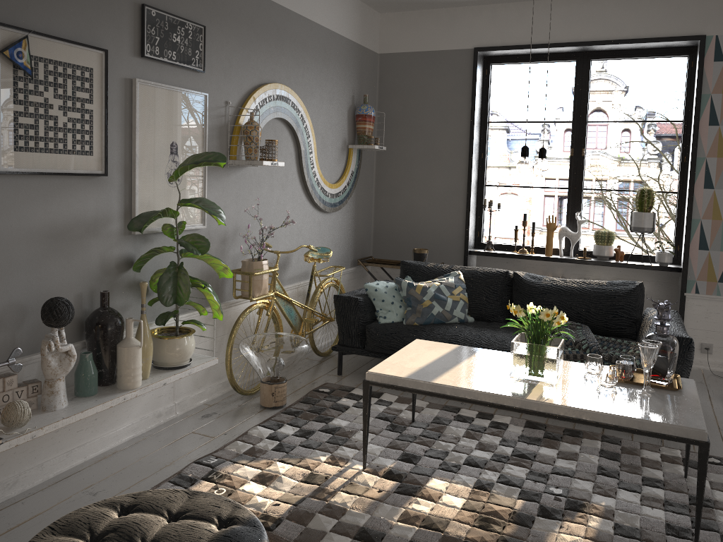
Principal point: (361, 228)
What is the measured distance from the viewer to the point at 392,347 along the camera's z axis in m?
4.25

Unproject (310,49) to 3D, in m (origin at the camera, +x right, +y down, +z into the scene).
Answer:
(-0.40, -1.39, 4.82)

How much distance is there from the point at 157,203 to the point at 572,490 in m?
2.53

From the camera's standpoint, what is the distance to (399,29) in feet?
19.4

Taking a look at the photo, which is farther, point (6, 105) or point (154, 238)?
point (154, 238)

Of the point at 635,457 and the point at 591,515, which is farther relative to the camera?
the point at 635,457

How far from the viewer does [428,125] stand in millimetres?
5846

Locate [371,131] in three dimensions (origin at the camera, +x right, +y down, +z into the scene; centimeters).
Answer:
(8, -86, 555)

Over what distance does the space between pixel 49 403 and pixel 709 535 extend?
2.79 m

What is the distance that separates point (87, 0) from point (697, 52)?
4.56 meters

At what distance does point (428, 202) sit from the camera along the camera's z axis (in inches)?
232

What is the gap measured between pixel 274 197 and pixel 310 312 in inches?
35.8

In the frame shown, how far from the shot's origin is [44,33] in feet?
8.82

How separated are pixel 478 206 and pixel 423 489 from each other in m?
3.46

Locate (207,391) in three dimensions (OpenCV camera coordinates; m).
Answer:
(-0.96, 1.02, 3.92)

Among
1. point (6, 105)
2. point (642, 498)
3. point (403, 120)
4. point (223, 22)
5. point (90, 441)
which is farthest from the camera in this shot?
point (403, 120)

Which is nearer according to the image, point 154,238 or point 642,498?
point 642,498

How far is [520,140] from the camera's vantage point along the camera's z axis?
35762mm

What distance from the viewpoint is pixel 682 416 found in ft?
8.30

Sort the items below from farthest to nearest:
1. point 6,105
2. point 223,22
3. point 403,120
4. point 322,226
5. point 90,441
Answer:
point 403,120, point 322,226, point 223,22, point 90,441, point 6,105

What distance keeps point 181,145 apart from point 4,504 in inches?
76.0

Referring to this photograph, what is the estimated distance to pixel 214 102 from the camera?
12.5 feet

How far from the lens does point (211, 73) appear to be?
377 centimetres
